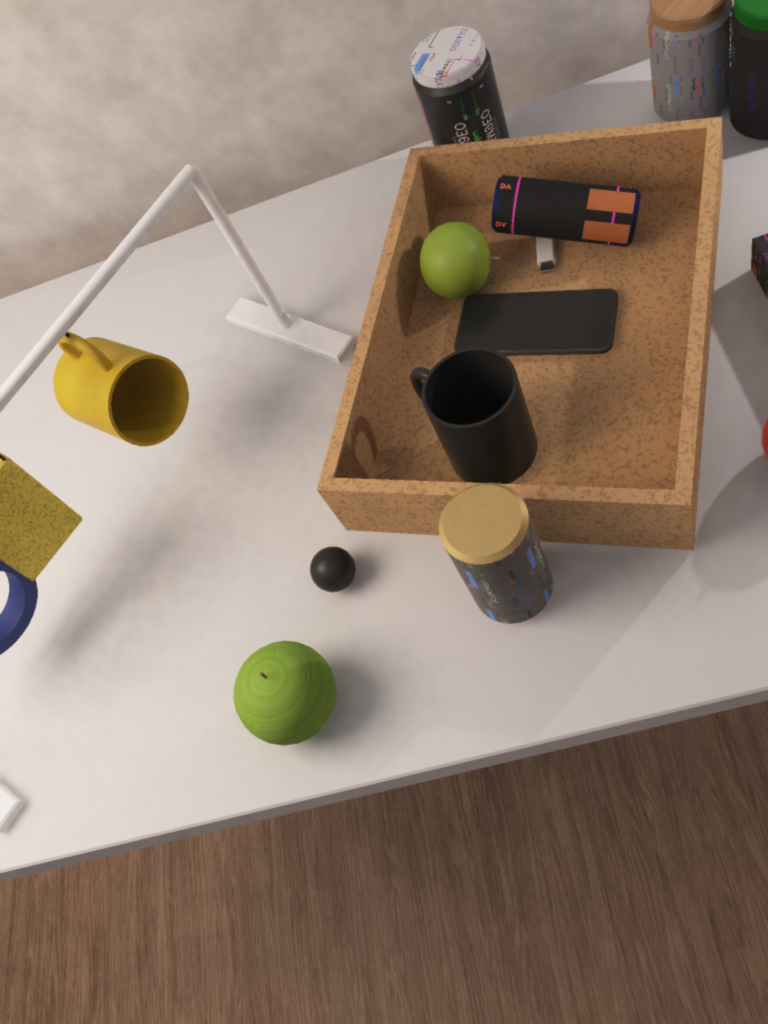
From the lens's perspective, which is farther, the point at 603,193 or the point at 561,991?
the point at 561,991

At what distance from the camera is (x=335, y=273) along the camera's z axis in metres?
1.01

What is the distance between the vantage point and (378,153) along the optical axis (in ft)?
3.73

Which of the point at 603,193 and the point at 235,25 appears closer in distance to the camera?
the point at 603,193

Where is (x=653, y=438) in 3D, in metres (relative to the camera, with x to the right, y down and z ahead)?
(0.229, -0.062, 0.795)

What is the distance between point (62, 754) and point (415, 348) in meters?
0.50

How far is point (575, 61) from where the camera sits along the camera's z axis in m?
1.07

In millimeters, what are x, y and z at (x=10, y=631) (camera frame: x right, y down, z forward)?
(-333, 107, 836)

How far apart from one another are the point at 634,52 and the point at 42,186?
2.317 ft

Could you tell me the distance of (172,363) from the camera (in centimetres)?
80.6

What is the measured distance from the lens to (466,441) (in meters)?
0.76

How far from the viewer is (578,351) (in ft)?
2.80

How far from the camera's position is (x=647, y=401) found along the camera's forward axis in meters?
0.81

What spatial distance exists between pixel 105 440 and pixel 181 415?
206mm

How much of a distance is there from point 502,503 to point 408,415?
0.24m

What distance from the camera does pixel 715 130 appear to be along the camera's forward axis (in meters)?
0.84

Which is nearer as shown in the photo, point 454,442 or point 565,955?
point 454,442
